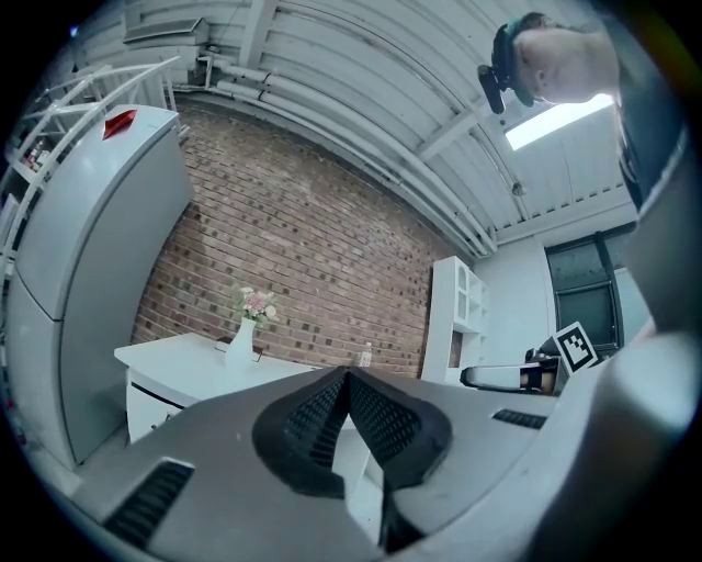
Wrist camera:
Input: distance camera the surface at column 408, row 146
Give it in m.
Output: Estimated at 1.52 m.
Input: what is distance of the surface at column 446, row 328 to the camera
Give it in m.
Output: 1.32 m, roughly.
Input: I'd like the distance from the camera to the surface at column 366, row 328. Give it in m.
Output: About 1.23 m.
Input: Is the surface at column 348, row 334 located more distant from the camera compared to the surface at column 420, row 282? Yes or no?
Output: no
